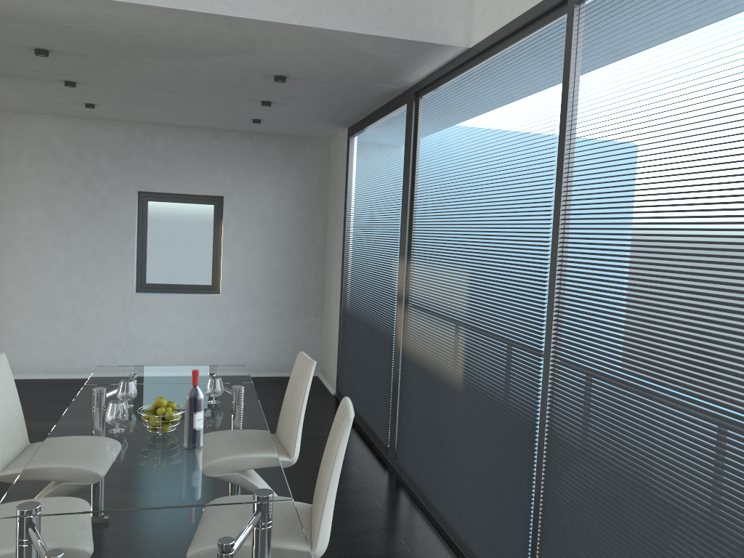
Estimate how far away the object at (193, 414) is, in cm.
268.0
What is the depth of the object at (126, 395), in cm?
323.1
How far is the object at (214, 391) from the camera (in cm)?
338.8
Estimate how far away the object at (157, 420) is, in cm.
283.9
